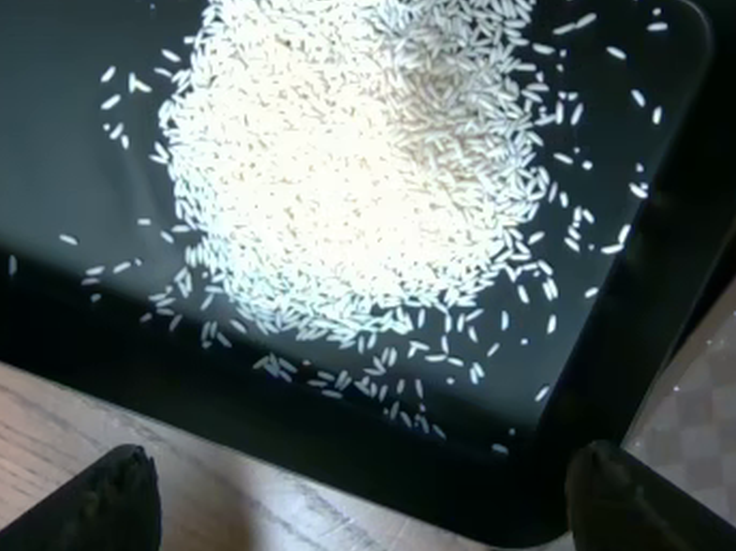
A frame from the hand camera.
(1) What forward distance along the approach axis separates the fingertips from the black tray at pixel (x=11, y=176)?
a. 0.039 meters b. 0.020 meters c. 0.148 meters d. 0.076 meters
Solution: c
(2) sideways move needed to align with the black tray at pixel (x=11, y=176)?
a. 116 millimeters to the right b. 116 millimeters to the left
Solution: b
